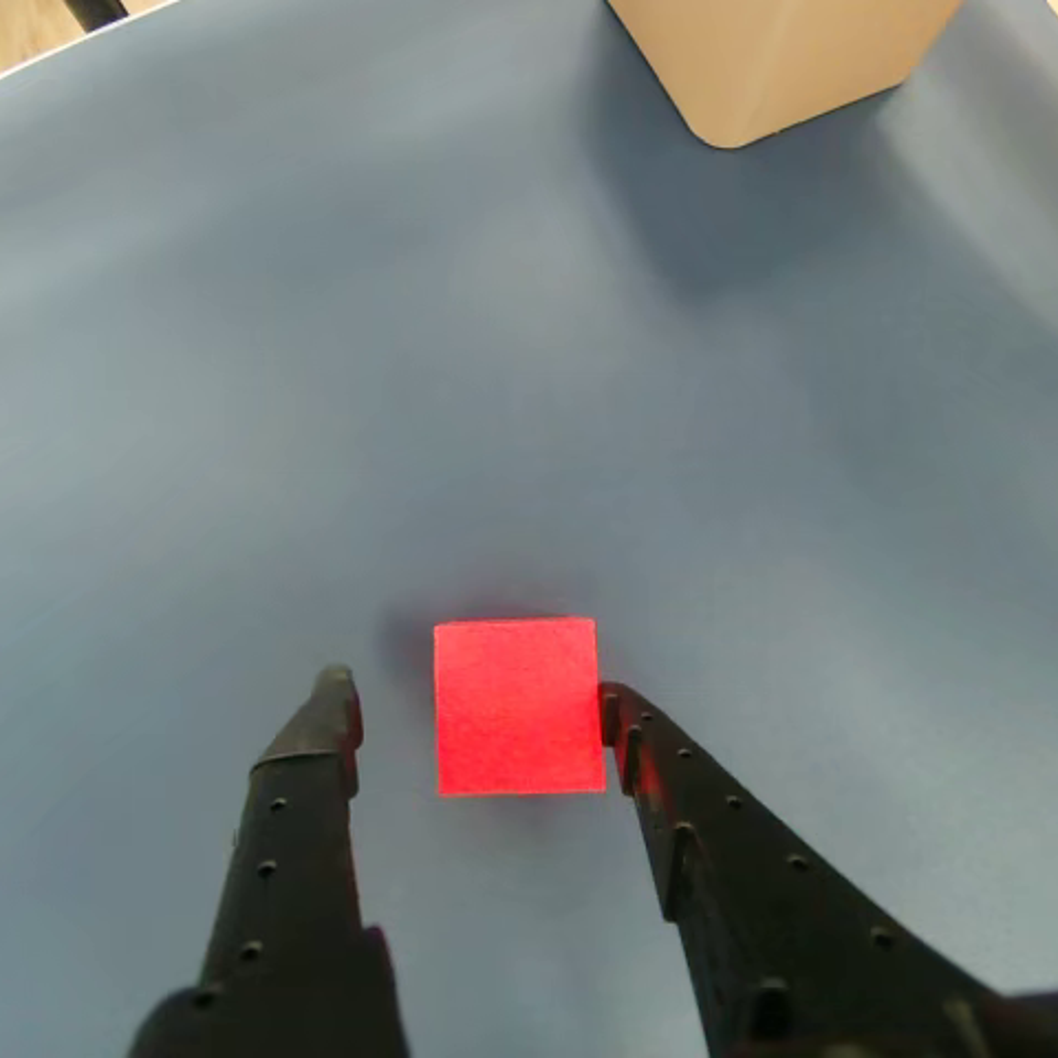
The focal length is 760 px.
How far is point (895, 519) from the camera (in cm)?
19.3
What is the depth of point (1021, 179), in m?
0.208
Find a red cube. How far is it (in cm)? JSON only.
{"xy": [519, 704], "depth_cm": 15.3}
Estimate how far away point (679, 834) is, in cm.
9.8
